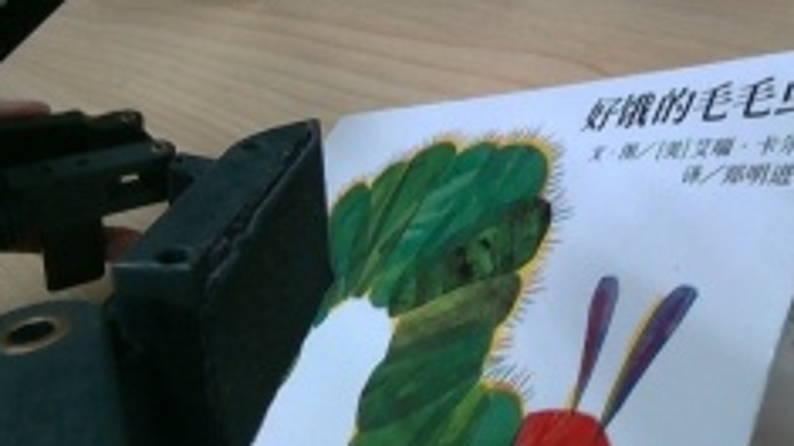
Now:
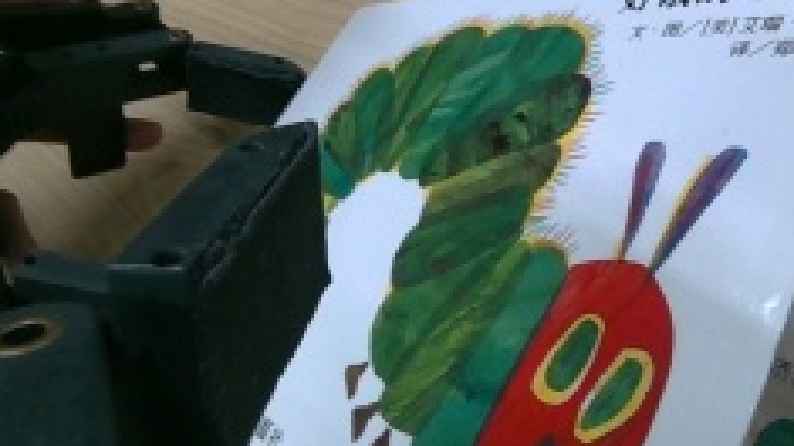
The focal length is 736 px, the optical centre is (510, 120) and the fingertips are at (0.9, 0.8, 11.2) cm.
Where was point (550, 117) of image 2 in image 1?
[512, 244]
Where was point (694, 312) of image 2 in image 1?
out of view
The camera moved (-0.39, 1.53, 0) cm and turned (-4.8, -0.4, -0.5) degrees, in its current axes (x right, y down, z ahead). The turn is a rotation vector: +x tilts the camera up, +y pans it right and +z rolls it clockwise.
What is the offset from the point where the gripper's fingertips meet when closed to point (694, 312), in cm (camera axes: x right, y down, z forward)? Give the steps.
Same point in image 1: out of view, so can't triangulate
Depth ≈ 9.1 cm
Right of the camera = (x − centre x) × depth / focal length = (694 − 510) × 9.1 / 736 = 2.3 cm
Down from the camera = (y − centre y) × depth / focal length = (312 − 120) × 9.1 / 736 = 2.4 cm
Offset = (right, down, depth) − fingertips = (2.3, 2.4, 9.1) − (0.9, 0.8, 11.2) = (1.4, 1.6, -2.1) cm
Is that point where the fingertips would close? maybe
